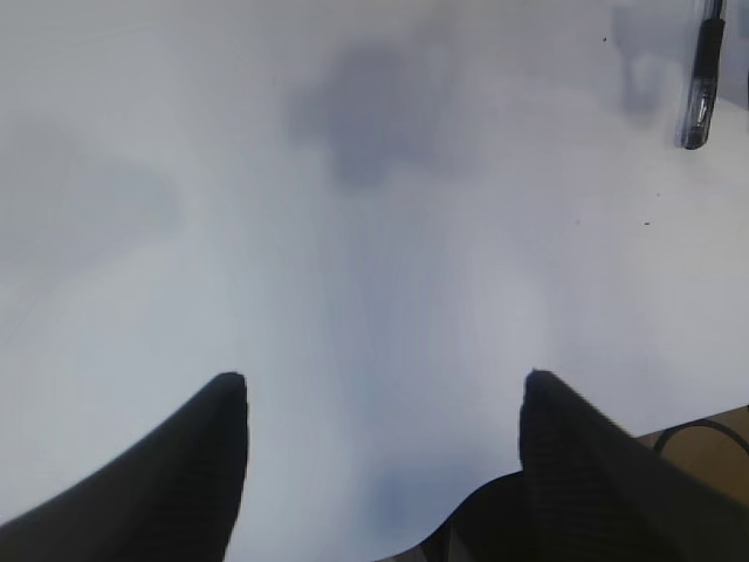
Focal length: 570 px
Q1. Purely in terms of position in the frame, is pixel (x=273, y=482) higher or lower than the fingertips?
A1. Lower

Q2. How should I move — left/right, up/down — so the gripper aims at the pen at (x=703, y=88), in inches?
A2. Right: 6.7 inches; up: 1.9 inches

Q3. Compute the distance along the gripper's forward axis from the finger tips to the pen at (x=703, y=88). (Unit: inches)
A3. 8.7 inches

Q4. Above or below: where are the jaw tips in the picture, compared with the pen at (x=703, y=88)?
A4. Below

